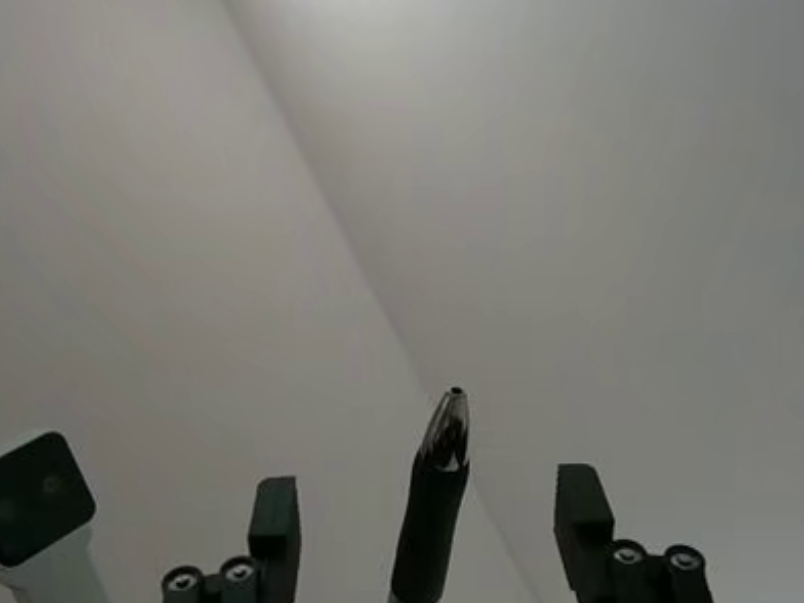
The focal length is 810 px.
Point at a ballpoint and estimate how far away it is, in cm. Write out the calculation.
Pixel: (425, 558)
Edges: (402, 524), (455, 534)
Apparent size = sqrt((455 - 402)^2 + (534 - 524)^2) = 54 px
Physical size: about 1.1 cm
Distance from the camera = focal length * physical size / apparent size = 810 * 1.1 / 54 = 16.5 cm
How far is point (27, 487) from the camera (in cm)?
31.1
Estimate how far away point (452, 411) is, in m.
0.159
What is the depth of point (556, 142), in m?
0.648
